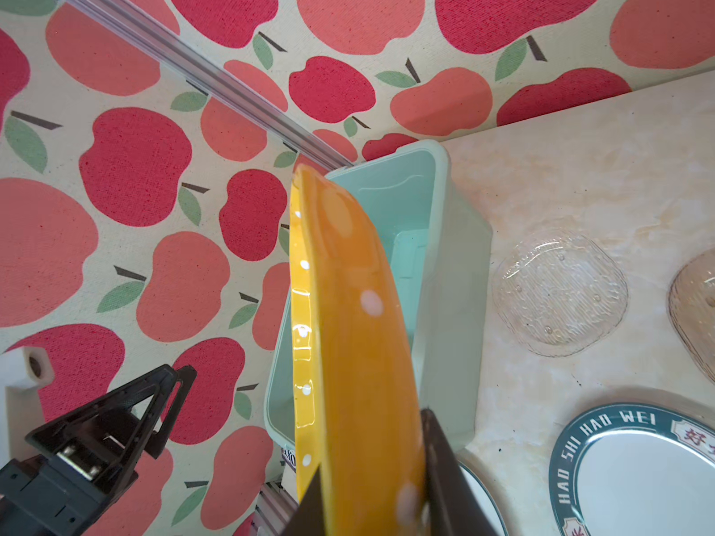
pixel (153, 253) rearward offset from pixel (600, 300) ... 0.220 m.
distance camera to pixel (222, 42) ... 0.513 m.
nearest to cam (pixel (513, 422)|pixel (207, 347)) ... Pixel (513, 422).
nearer the camera, pixel (176, 43) or pixel (647, 26) ... Pixel (647, 26).
Euclidean pixel (207, 347)–pixel (513, 422) ... 0.549 m.
pixel (600, 300)–pixel (176, 43) distance ... 0.744 m.
3D distance between pixel (222, 42) and pixel (153, 253) ... 0.355 m.
